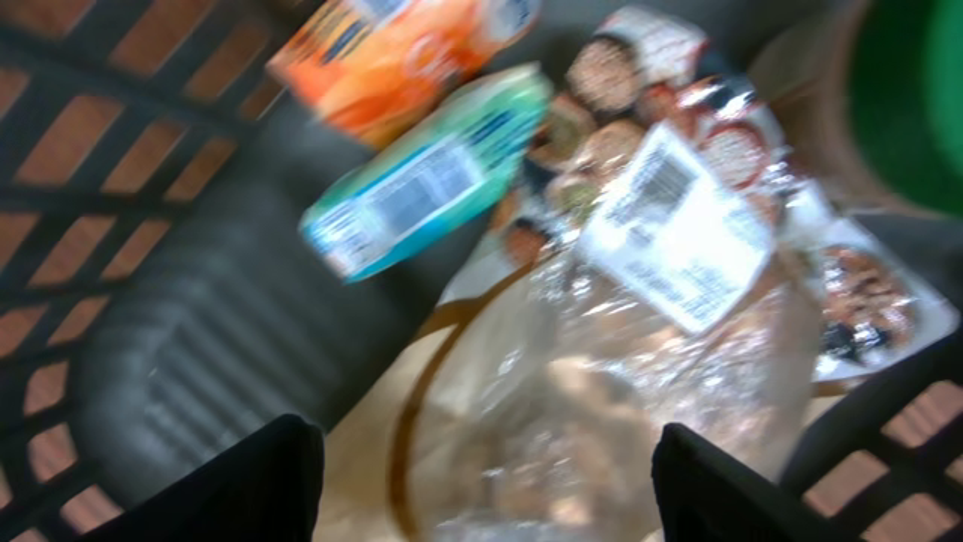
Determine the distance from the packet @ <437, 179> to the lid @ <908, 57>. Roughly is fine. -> Roughly 11cm
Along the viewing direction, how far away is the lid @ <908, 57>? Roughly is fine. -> Roughly 10cm
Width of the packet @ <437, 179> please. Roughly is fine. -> Roughly 3cm
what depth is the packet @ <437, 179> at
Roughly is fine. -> Roughly 13cm
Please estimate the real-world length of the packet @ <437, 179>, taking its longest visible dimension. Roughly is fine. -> Roughly 8cm
